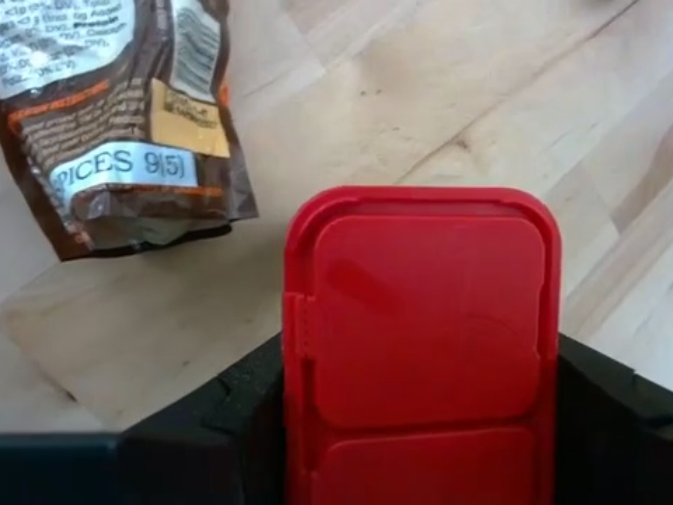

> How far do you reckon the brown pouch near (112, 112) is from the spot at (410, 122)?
9.7 centimeters
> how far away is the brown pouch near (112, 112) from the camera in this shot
10.6 centimeters
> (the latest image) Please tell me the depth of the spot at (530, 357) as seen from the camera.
7.2 centimeters
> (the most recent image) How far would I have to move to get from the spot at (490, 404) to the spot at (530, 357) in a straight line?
1.0 centimeters
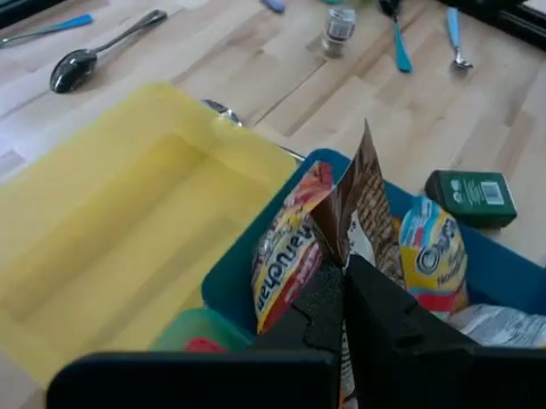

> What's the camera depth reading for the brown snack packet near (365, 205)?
11.6 centimeters
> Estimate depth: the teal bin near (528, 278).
29.9 centimeters
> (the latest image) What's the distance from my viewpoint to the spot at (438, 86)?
51.1 centimeters
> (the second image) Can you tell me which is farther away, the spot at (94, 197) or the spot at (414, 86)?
the spot at (414, 86)
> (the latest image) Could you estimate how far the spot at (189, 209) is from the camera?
38.8 centimeters
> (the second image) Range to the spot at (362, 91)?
49.7 centimeters
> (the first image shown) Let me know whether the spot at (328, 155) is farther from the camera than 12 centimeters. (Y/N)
Y
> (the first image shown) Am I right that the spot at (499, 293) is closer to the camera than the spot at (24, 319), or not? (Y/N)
Y
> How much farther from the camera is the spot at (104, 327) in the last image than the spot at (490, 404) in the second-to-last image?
25.2 centimeters
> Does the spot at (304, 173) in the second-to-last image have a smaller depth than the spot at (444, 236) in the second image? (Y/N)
Y
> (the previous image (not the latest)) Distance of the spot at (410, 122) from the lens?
16.3 centimeters
